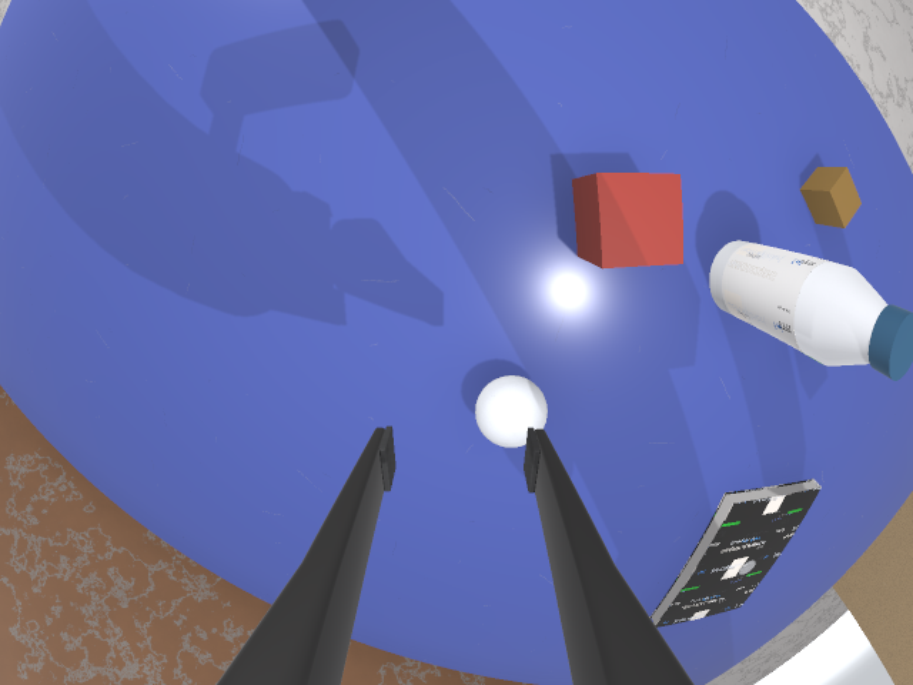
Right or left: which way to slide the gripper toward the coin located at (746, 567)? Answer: Right
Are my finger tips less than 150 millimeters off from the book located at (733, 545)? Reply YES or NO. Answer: NO
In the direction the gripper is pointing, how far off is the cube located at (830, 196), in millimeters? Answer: Approximately 77 millimeters
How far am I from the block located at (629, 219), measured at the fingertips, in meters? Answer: Approximately 0.129 meters
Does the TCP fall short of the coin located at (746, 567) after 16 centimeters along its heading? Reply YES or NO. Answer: NO
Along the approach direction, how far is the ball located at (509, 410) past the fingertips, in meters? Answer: Approximately 0.071 meters
